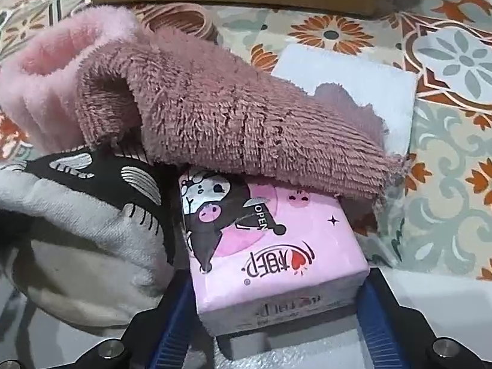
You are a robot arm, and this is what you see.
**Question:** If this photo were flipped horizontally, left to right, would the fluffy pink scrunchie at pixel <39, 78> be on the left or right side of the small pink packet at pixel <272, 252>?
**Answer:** right

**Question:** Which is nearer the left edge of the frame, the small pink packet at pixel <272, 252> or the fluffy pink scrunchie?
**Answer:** the fluffy pink scrunchie

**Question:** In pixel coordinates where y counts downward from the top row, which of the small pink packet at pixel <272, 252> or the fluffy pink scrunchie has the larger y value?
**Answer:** the small pink packet

